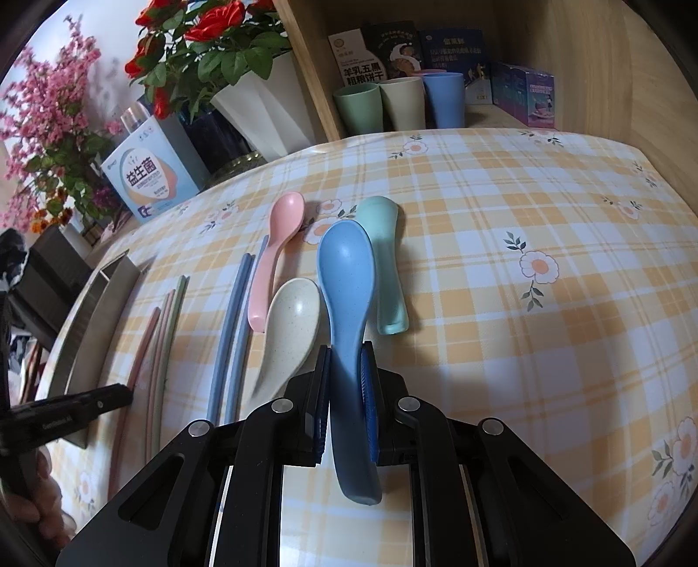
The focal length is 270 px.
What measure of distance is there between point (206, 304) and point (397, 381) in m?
0.194

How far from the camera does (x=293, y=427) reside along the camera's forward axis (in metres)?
0.072

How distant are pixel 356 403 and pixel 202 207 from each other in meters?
0.423

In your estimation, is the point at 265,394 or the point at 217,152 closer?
the point at 265,394

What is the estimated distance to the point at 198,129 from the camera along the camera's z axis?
519 mm

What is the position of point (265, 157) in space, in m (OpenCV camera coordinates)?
(-0.139, -0.233, 0.422)

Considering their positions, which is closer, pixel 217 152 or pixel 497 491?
pixel 497 491

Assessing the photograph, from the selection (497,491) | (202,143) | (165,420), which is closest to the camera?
(497,491)

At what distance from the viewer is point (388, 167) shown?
0.287 m

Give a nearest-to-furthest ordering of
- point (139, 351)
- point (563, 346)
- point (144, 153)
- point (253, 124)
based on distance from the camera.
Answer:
point (563, 346) < point (139, 351) < point (253, 124) < point (144, 153)

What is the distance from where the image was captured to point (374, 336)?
0.154 metres

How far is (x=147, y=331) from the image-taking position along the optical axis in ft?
0.728

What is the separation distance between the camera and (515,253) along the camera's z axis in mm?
161

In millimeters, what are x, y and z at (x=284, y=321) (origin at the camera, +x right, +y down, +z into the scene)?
(-37, 19, 162)

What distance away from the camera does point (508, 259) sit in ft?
0.526

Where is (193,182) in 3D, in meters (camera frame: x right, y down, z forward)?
(-0.349, -0.249, 0.520)

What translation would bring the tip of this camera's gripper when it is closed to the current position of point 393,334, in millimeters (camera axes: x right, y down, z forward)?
(27, -11, 23)

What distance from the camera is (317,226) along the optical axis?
24.5cm

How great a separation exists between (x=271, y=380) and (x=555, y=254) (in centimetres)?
20.7

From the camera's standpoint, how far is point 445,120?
368mm

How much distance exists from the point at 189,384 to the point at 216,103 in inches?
15.55

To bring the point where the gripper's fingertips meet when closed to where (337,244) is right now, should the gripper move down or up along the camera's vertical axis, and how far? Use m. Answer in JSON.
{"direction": "up", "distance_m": 0.062}

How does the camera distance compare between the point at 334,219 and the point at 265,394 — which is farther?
the point at 334,219

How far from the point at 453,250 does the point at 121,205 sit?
1169mm

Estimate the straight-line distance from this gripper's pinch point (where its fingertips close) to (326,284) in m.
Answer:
0.045

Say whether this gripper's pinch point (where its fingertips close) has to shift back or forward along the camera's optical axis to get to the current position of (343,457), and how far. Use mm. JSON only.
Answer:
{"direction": "back", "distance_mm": 37}

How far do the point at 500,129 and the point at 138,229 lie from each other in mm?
763
